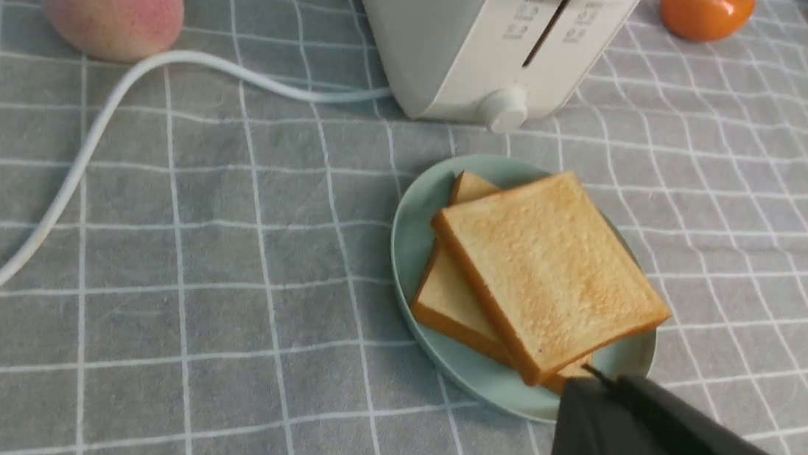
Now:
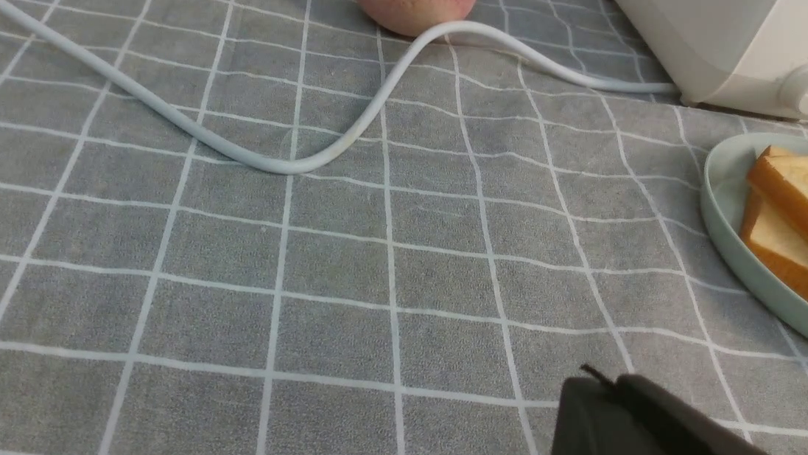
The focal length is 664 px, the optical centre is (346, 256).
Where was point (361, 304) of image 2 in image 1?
[46, 450]
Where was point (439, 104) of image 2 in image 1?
[147, 159]
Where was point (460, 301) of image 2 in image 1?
[149, 419]
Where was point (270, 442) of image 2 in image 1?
out of view
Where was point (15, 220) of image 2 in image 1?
out of view
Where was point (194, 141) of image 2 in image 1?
out of view
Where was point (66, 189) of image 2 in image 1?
out of view
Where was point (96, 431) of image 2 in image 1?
out of view
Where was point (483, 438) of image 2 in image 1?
out of view
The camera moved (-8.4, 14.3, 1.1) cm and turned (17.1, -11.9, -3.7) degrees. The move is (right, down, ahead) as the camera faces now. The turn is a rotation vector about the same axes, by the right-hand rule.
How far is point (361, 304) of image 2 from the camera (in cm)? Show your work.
Match in image 1: (46, 450)
Lens distortion: small
Without the rotation = (46, 450) rotated by (-17.1, 11.9, 3.7) degrees = (153, 650)
Shift in y = 650 - 304 = 346 px
Pixels from centre = 650 - 256 = 394 px
Depth = (focal length * move down - pixels from centre * move ahead) / shift = (664 * 14.3 - 394 * 1.1) / 346 = (9495.2 - 433.4) / 346 = 9061.8 / 346 = 26.2 cm
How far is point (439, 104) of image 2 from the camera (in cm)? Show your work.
Match in image 1: (147, 159)
Lens distortion: small
Without the rotation = (147, 159) rotated by (-17.1, 11.9, 3.7) degrees = (291, 351)
Shift in y = 351 - 104 = 247 px
Pixels from centre = 351 - 256 = 95 px
Depth = (focal length * move down - pixels from centre * move ahead) / shift = (664 * 14.3 - 95 * 1.1) / 247 = (9495.2 - 104.5) / 247 = 9390.7 / 247 = 38.0 cm
